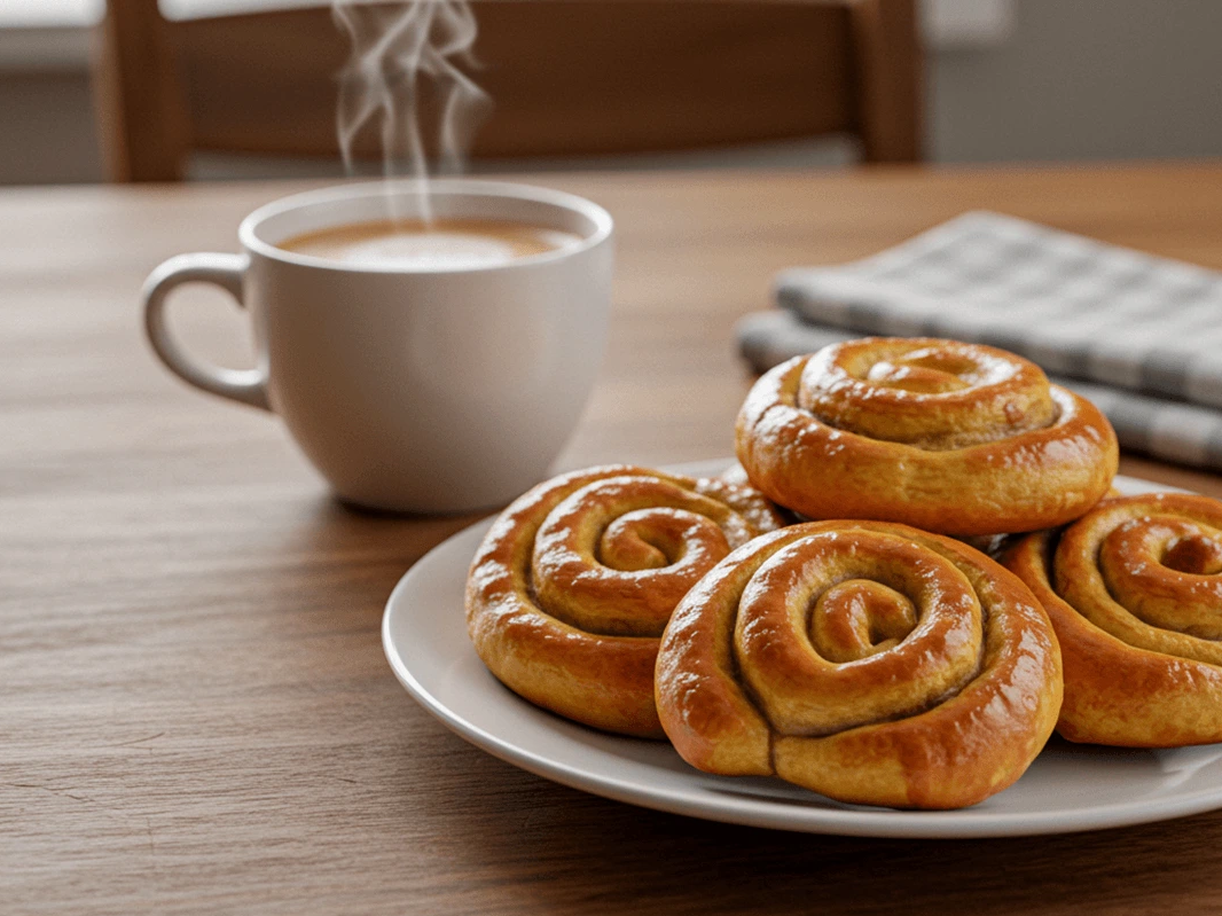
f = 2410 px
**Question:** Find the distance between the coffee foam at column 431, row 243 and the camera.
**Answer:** 70.9 cm

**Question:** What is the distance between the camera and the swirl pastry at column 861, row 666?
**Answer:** 49.9 cm

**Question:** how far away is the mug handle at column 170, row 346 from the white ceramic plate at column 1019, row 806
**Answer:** 31.6 cm

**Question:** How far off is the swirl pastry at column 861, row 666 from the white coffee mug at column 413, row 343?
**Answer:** 20.9 cm

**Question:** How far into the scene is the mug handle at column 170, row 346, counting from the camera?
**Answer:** 70.2 cm

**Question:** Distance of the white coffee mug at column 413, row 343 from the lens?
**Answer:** 66.0 cm

